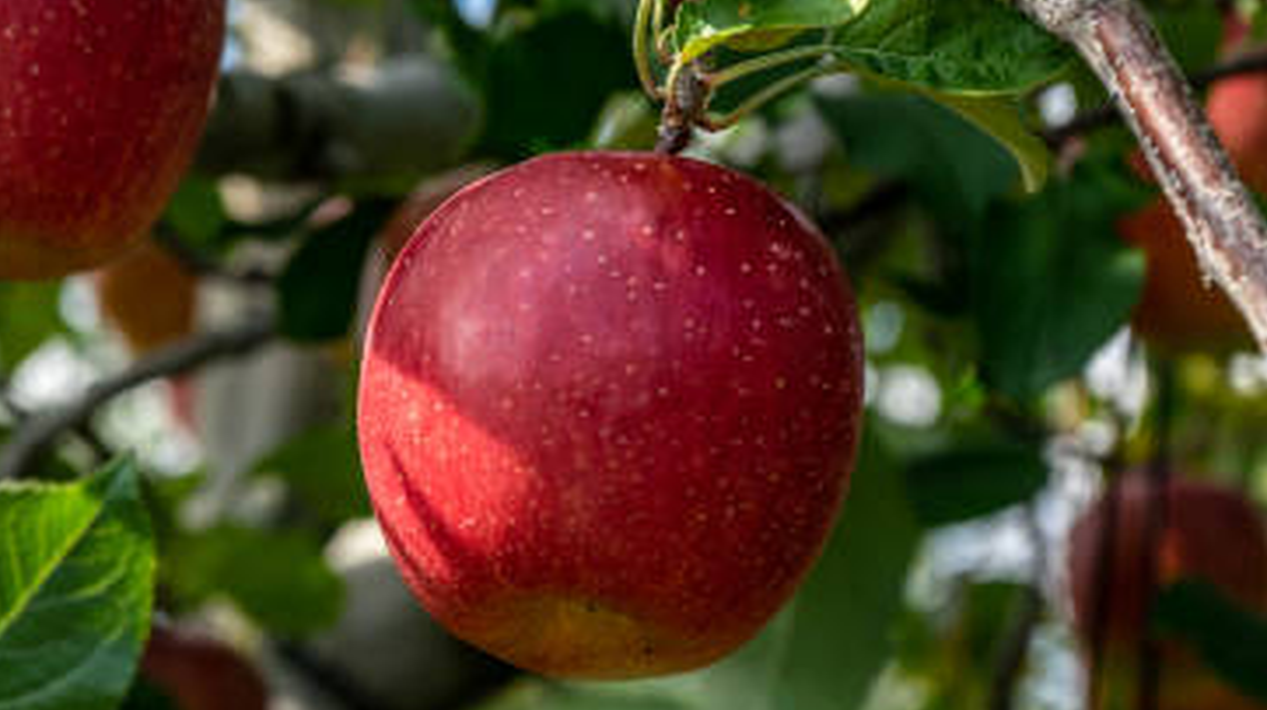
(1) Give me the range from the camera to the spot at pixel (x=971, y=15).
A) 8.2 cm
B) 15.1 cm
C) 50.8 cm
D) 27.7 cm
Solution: C) 50.8 cm
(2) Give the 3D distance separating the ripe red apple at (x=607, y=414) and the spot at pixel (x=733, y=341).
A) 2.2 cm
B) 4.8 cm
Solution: A) 2.2 cm
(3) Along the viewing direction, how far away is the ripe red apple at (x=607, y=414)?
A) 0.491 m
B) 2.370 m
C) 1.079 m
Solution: A) 0.491 m
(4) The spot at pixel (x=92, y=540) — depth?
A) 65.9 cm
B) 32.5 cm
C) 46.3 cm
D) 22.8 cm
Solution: C) 46.3 cm
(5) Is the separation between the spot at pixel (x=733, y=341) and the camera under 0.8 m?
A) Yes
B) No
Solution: A) Yes
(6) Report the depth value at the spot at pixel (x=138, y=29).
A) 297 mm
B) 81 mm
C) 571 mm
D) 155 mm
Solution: C) 571 mm
